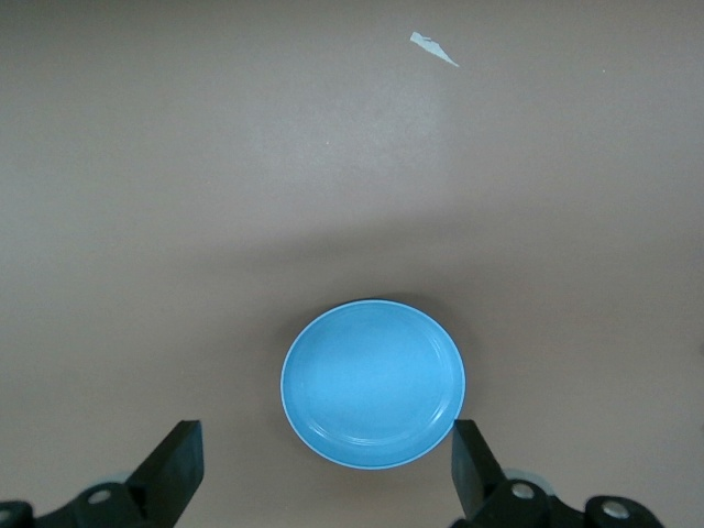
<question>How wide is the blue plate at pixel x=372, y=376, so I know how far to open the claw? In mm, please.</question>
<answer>198 mm</answer>
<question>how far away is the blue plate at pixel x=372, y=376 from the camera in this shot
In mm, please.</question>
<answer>478 mm</answer>
